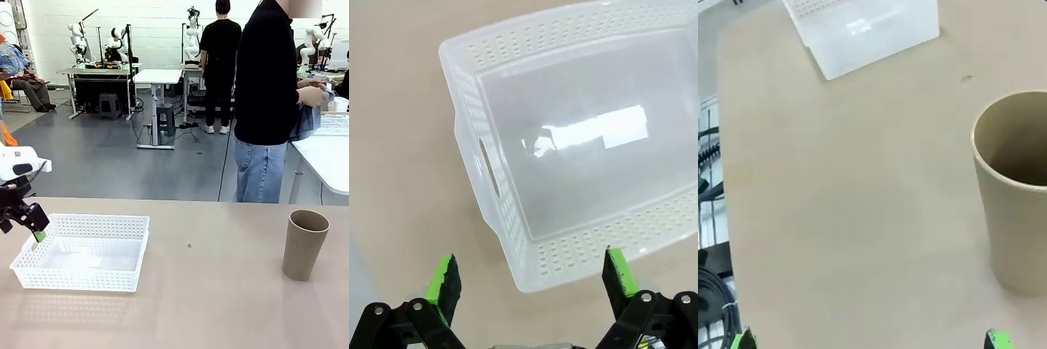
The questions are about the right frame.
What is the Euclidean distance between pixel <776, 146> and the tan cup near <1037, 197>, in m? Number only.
0.400

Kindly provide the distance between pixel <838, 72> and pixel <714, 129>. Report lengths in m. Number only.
0.387

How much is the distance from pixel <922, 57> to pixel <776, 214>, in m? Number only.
0.315

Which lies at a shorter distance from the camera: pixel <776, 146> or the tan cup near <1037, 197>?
tan cup near <1037, 197>

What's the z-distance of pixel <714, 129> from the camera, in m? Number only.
0.855

